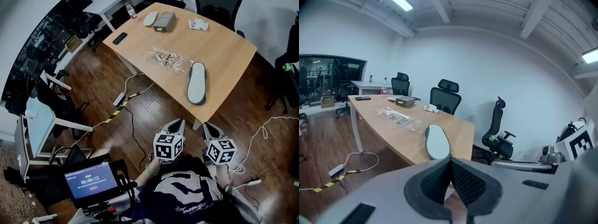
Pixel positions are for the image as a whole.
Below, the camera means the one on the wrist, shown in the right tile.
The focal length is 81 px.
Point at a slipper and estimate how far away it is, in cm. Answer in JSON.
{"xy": [436, 142], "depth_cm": 34.2}
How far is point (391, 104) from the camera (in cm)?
68.0
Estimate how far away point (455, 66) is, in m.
1.56
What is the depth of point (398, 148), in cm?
27.6
